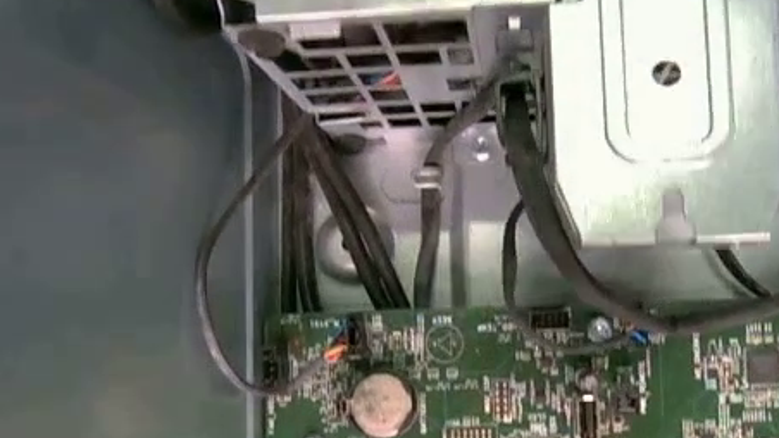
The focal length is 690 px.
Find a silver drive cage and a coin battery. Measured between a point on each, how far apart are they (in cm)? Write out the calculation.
Silver drive cage: at (667, 88), depth ≈ 14.2 cm
Coin battery: at (383, 406), depth ≈ 21.7 cm
Difference across the image ≈ 10.6 cm
Depth difference = 21.7 - 14.2 = 7.5 cm
Total distance = √(difference across the image² + depth difference²) = √(10.6² + 7.5²) = 13.0 cm
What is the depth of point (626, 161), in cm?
14.2
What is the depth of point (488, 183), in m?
0.239
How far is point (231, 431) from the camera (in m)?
0.207
